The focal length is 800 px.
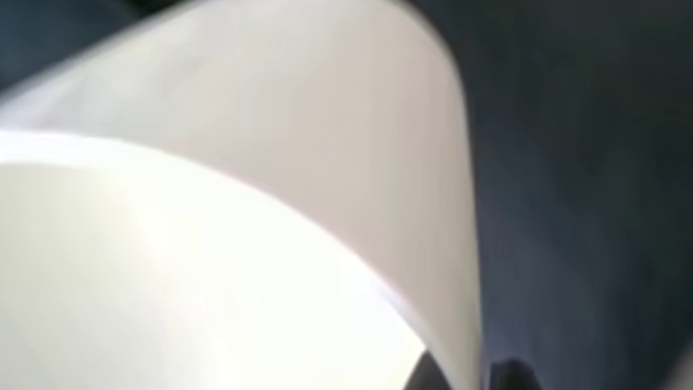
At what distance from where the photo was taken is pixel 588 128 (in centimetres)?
37.8

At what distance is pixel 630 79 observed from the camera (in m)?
0.373

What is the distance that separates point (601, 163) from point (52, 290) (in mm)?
291

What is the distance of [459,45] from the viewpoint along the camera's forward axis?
1.283ft

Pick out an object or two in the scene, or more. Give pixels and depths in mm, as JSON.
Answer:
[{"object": "white plastic cup", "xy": [182, 231], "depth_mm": 151}]

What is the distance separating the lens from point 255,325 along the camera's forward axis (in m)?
0.152

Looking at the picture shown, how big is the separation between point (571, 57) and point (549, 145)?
4.5cm

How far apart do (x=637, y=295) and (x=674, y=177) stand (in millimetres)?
59

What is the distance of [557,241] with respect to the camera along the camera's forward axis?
1.243 feet

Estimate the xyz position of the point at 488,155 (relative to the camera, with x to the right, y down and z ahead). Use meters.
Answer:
(0.070, -0.019, 0.388)

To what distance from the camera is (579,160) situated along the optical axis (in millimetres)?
379

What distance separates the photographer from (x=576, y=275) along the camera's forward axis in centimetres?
37.7

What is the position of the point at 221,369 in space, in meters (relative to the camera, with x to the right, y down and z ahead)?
(-0.021, 0.031, 0.152)

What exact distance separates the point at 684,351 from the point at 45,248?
31.8 cm

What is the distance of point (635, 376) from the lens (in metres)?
0.375
